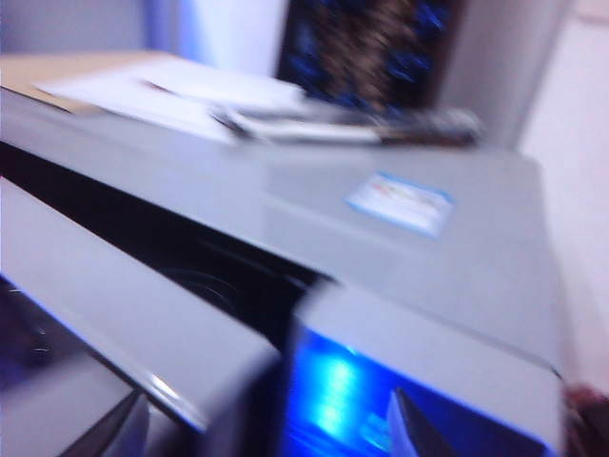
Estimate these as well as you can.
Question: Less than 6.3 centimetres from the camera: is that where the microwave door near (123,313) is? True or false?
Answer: false

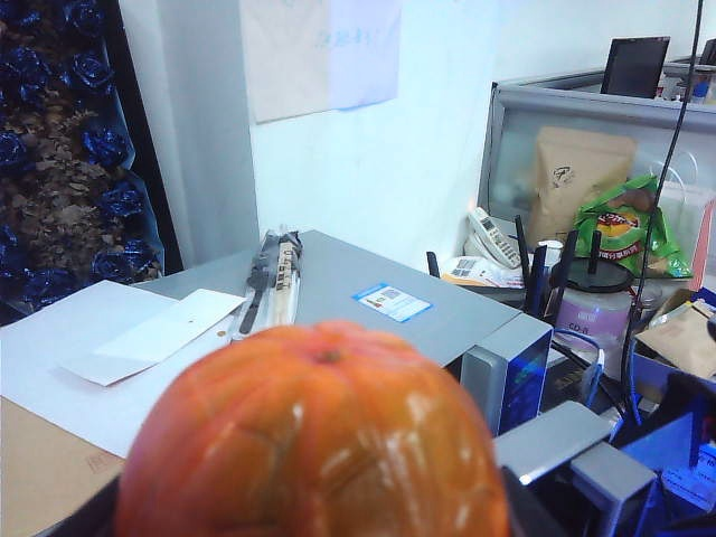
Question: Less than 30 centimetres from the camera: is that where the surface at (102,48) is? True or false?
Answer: false

